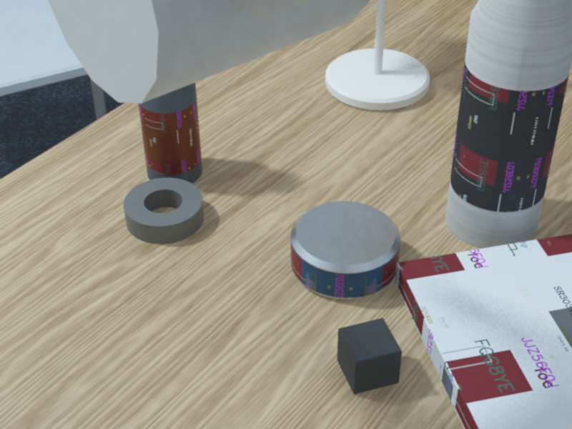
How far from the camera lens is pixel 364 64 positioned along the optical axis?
0.973m

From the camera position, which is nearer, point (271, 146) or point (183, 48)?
point (183, 48)

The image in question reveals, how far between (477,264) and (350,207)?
0.109 meters

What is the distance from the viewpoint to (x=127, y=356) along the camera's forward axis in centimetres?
68.1

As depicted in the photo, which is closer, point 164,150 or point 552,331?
point 552,331

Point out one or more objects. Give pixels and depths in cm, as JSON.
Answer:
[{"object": "can", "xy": [344, 249], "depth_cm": 71.6}]

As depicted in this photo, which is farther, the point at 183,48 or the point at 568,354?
the point at 568,354

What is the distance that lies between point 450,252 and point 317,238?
11.6 cm

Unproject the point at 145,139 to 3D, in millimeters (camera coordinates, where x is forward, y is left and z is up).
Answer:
(815, 121, 65)

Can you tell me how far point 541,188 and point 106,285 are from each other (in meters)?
0.348

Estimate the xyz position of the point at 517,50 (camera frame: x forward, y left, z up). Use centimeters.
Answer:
(65.4, -15.9, 11.3)

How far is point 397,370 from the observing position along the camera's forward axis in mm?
649

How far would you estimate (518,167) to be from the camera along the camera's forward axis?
0.715 metres

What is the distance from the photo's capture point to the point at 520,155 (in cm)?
70.8

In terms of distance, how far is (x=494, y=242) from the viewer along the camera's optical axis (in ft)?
2.500

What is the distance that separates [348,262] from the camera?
705mm

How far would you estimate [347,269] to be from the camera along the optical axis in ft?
2.305

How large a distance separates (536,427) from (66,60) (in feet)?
5.203
